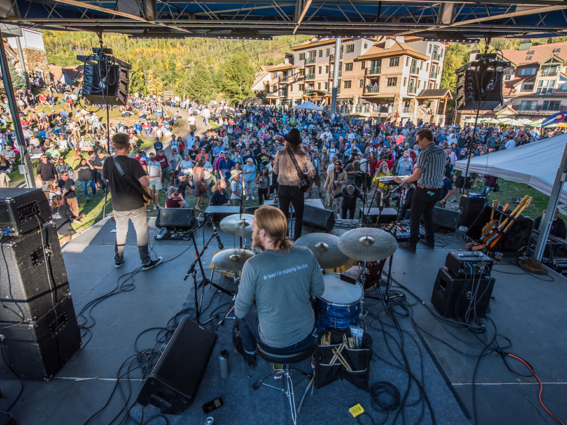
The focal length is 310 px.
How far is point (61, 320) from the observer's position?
2.98 metres

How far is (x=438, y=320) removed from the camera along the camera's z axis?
374cm

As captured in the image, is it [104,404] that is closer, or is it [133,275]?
[104,404]

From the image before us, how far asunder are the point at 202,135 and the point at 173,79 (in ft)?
115

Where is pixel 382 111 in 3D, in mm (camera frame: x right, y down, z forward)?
(13292, -13558, 41007)

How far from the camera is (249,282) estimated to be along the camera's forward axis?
228 cm

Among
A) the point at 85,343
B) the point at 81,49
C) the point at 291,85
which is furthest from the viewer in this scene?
the point at 81,49

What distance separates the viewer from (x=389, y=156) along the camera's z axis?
35.8ft

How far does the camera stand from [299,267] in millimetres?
2313

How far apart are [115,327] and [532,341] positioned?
477cm

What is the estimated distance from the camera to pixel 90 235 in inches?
235

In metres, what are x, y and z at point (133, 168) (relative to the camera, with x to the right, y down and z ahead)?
(-2.01, -0.59, 4.17)

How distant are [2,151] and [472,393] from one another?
1891cm

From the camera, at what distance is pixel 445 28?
6220 millimetres

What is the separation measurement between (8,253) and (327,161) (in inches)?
493

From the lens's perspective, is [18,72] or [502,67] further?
[18,72]

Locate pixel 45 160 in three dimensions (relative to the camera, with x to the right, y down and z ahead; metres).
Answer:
(-6.64, -1.47, 8.68)

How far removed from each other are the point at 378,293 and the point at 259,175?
18.5ft

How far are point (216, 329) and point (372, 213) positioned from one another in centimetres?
405

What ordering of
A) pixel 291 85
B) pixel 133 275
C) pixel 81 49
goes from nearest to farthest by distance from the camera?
pixel 133 275
pixel 291 85
pixel 81 49

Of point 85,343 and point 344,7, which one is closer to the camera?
point 85,343

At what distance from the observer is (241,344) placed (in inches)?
119

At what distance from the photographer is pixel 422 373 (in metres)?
2.93
